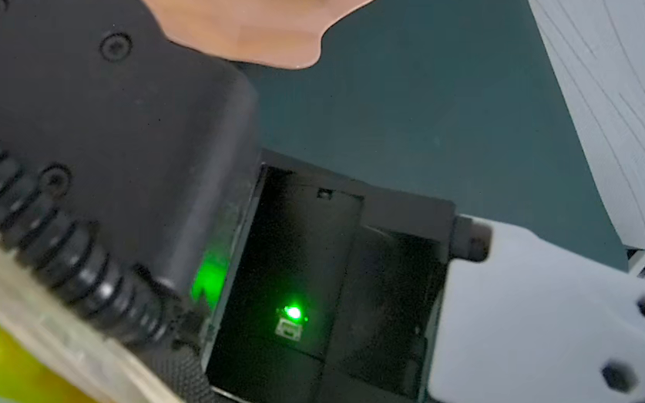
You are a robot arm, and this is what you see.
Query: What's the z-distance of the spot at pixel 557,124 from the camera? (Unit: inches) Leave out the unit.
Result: 24.3
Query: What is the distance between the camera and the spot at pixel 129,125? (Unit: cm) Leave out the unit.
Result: 8.3
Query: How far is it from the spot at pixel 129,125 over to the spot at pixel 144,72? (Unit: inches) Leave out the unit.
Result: 0.4
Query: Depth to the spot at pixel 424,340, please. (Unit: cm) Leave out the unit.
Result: 14.6
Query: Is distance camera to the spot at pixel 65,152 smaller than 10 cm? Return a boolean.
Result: true
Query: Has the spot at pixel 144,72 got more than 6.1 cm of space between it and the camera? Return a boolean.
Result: true
